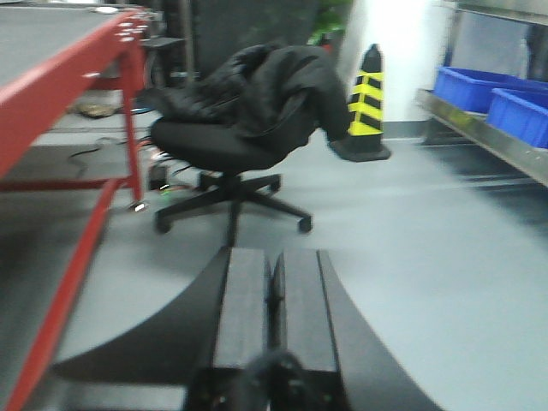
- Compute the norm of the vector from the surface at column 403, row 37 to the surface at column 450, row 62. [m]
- 0.29 metres
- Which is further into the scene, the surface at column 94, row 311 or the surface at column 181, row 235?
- the surface at column 181, row 235
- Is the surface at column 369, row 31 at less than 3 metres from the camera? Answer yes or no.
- yes
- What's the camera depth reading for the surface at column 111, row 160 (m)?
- 2.22 metres
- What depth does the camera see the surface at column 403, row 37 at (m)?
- 2.34 metres
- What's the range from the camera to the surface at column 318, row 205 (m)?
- 1.93 metres
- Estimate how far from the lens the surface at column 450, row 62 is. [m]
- 2.34 metres
